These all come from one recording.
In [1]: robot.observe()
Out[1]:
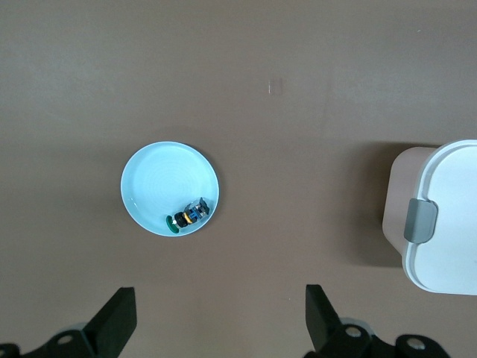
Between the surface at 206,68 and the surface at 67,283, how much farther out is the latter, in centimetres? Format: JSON {"value_cm": 10.3}
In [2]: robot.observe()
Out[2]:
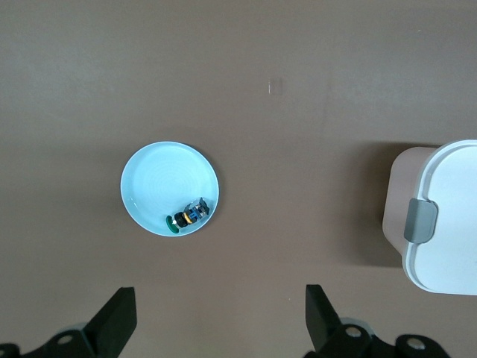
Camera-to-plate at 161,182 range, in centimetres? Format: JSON {"value_cm": 56.3}
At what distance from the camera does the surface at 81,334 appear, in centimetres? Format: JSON {"value_cm": 10.7}
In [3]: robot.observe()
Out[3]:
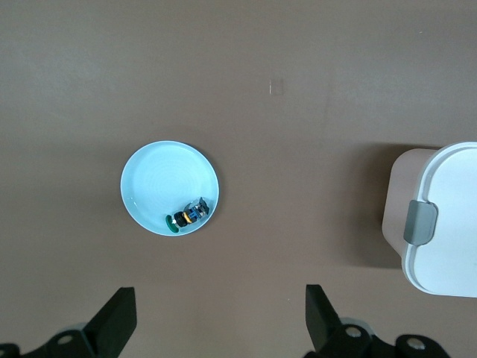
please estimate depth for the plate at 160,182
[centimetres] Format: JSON {"value_cm": 56.3}
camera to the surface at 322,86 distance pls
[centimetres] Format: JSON {"value_cm": 51.9}
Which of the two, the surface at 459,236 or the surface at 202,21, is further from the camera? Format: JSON {"value": "surface at 202,21"}
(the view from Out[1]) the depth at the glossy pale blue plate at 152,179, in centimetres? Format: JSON {"value_cm": 56.1}
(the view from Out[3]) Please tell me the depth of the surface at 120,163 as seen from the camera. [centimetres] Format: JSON {"value_cm": 55.7}
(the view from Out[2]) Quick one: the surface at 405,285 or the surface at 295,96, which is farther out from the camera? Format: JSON {"value": "surface at 405,285"}
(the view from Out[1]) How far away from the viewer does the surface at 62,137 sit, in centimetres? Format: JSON {"value_cm": 54.5}
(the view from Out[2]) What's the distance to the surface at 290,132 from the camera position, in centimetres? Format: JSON {"value_cm": 53.9}
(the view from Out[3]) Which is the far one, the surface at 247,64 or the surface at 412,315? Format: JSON {"value": "surface at 412,315"}
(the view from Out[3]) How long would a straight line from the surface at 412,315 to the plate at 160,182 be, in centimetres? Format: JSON {"value_cm": 60.9}
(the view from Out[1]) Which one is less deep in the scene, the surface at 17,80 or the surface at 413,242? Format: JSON {"value": "surface at 413,242"}
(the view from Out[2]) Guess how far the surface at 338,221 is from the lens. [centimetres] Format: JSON {"value_cm": 57.9}
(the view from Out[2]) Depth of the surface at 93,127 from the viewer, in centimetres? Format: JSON {"value_cm": 54.0}
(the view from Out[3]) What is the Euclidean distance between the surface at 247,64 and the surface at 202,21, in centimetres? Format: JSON {"value_cm": 10.5}
